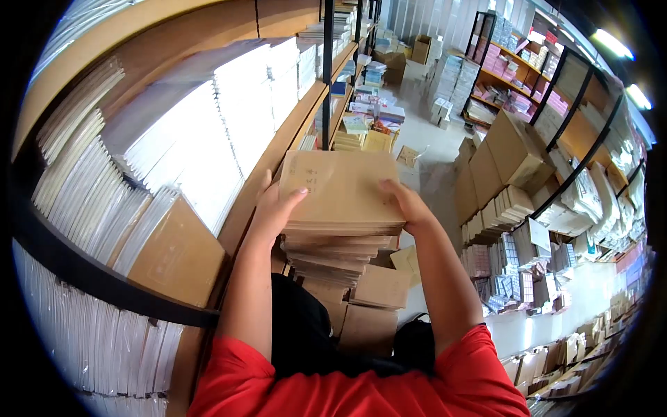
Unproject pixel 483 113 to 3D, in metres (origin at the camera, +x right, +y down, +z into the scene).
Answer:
(1.716, -0.970, 1.904)

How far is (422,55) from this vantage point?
309.5cm

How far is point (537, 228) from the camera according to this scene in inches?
32.67

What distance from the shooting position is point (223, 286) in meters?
0.340

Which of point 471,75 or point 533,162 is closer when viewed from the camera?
point 533,162

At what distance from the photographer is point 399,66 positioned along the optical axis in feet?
7.582

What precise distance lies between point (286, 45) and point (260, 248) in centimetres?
50.6

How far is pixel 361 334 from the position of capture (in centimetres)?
84.5

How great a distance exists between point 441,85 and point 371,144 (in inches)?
52.08

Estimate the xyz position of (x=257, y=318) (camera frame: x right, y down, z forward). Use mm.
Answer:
(-129, 201, 294)

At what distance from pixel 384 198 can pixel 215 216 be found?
34.2cm

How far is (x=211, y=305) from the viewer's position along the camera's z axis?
31.3 centimetres

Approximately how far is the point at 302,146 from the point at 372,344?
94.9 cm

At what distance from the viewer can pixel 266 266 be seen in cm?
34.5

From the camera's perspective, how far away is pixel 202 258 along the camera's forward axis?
281mm

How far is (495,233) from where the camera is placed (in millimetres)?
1089

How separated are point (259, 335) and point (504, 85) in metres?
3.048

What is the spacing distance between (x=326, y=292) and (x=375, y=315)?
0.854ft

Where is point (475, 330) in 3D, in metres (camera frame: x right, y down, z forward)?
(0.234, 0.223, 0.247)
